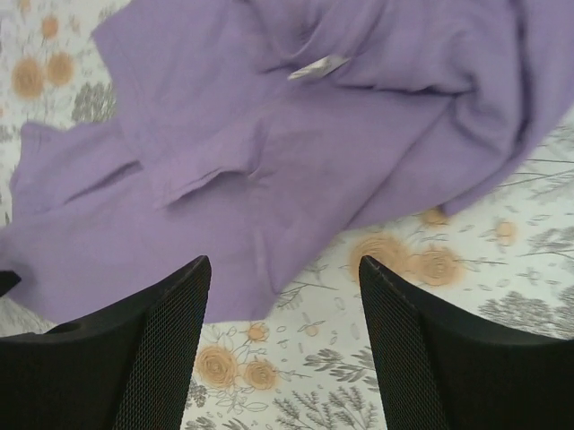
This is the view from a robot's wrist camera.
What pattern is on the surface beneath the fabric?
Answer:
It has a print of flowers and leafy sprigs on a pale background.
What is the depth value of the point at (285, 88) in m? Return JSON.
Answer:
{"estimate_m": 0.267}
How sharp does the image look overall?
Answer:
It looks somewhat soft, with blur toward the left side.
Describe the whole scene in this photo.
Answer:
A crumpled purple garment lies spread over a light surface with a floral print. Two dark gripper fingers reach in from the bottom edge, and a small dark object pokes in at the left edge.
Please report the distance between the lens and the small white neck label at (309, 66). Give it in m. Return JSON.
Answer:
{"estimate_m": 0.237}
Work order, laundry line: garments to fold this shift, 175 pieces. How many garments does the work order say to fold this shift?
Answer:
175 pieces
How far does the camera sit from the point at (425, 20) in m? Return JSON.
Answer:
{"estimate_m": 0.205}
